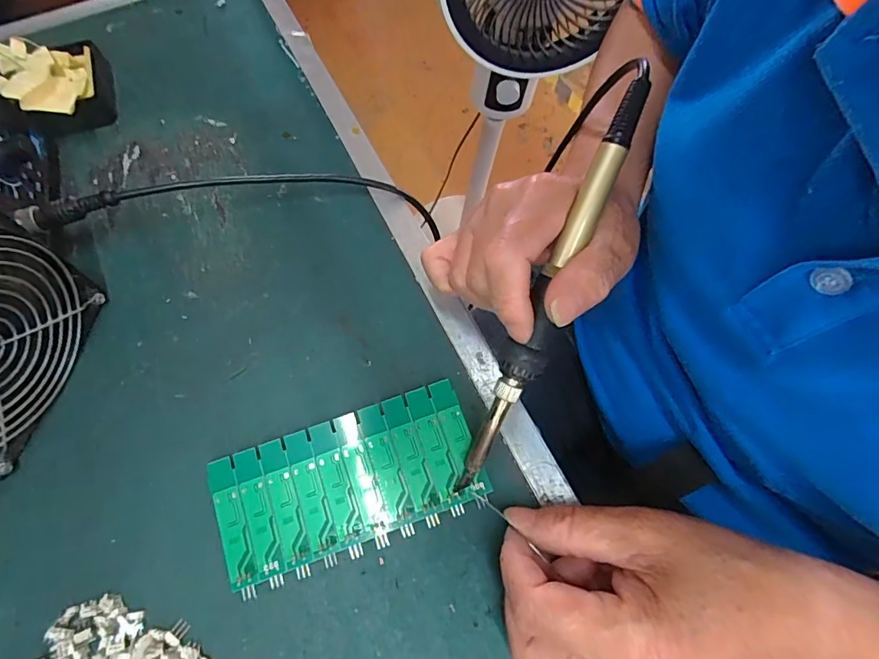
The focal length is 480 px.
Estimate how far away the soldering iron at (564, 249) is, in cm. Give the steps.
Edges: (627, 63), (458, 492)
Physical span parallel to the image plane ~ 21.9 cm
Apparent span = sqrt((627 - 458)**2 + (492 - 63)**2) = 461 px
Distance from the camera = focal length * physical span / apparent span = 480 * 21.9 / 461 = 22.8 cm
